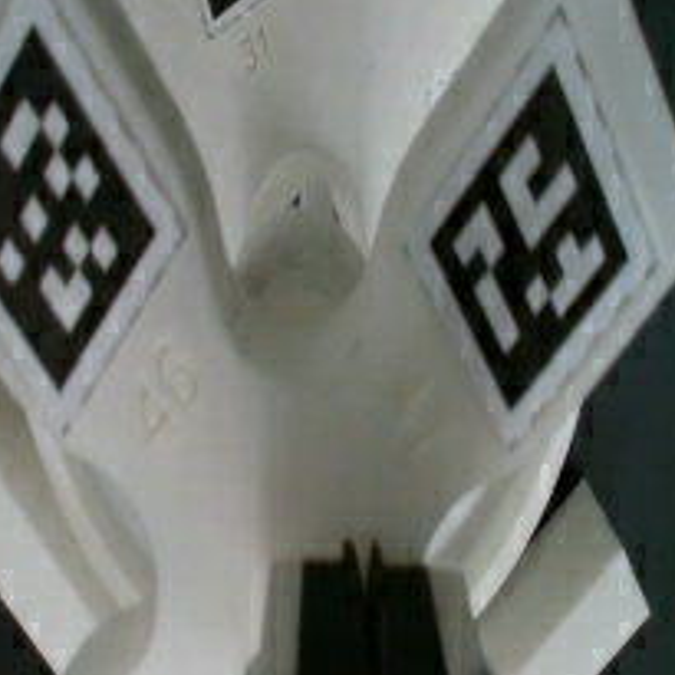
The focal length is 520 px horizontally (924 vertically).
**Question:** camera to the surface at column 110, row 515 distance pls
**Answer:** Approximately 19.7 cm.

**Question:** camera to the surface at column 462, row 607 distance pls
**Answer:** Approximately 6.8 cm.

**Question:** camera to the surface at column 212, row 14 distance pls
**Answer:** Approximately 17.3 cm.

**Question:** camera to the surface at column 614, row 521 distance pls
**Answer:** Approximately 21.8 cm.

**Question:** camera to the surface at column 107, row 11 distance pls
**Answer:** Approximately 6.5 cm.

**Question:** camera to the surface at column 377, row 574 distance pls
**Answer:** Approximately 6.9 cm.

